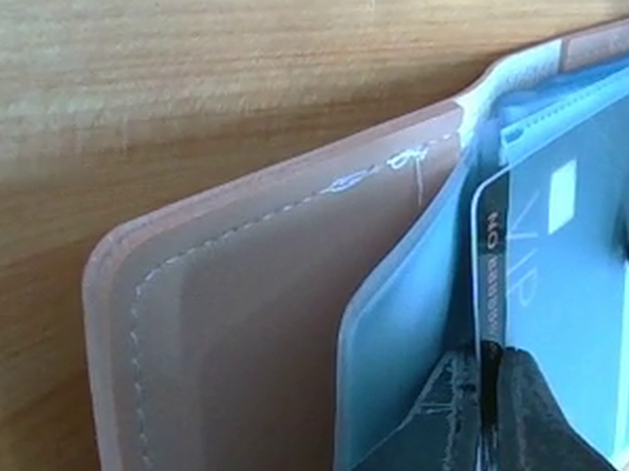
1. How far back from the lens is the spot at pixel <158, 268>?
Around 102 millimetres.
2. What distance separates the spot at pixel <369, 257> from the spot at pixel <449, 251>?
Around 14 millimetres.
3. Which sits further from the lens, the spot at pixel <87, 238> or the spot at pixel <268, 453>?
The spot at pixel <268, 453>.
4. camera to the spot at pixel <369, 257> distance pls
Around 124 millimetres.
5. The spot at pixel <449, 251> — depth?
Around 132 millimetres.
